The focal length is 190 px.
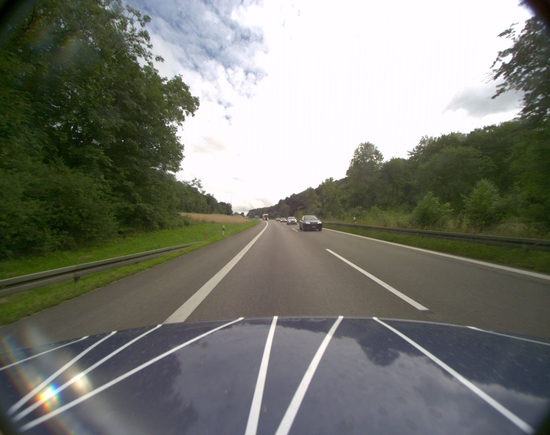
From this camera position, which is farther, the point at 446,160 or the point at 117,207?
the point at 446,160

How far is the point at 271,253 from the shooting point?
917 centimetres

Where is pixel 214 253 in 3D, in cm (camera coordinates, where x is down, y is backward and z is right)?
(165, -945, -303)

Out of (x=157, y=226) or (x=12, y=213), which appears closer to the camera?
(x=12, y=213)

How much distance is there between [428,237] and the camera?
906 centimetres

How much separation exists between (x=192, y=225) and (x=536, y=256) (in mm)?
24562

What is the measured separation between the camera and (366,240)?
12.6 metres

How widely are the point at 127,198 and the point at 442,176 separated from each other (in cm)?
3500

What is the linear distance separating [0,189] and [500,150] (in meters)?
50.3

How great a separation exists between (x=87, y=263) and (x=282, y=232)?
48.7 feet

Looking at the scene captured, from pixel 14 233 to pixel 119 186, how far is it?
6937 mm

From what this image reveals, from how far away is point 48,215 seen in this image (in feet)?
25.9

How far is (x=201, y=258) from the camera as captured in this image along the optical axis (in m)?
8.36

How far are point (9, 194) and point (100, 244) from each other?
6.22 m

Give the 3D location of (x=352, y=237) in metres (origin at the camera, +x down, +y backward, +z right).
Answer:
(1.33, -14.06, 5.59)

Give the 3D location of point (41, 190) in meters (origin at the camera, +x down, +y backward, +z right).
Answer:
(-1.15, -7.61, -9.25)

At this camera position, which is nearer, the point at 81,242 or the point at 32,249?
the point at 32,249

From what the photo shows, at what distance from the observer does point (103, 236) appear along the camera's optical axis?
9.64 metres

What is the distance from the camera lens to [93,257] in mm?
8470

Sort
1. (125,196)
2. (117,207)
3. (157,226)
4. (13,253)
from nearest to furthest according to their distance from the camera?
1. (13,253)
2. (117,207)
3. (125,196)
4. (157,226)

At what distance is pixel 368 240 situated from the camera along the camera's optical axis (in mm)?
12523

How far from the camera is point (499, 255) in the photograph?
595 cm

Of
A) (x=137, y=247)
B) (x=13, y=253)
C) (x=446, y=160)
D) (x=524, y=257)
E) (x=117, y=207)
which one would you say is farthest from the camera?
(x=446, y=160)
